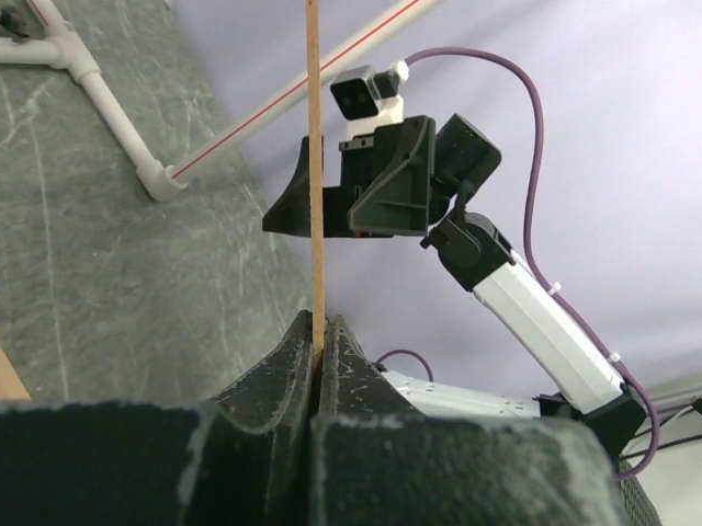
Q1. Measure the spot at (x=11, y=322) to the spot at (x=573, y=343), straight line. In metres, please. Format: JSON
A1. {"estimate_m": 0.532}

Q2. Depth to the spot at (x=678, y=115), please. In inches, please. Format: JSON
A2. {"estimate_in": 26.8}

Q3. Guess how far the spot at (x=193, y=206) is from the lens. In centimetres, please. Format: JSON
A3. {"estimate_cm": 68.1}

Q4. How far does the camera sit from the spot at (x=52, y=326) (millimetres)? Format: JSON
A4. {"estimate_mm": 436}

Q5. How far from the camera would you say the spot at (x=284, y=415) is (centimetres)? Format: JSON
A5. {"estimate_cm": 7.1}

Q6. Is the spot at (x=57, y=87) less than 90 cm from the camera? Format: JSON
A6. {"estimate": true}

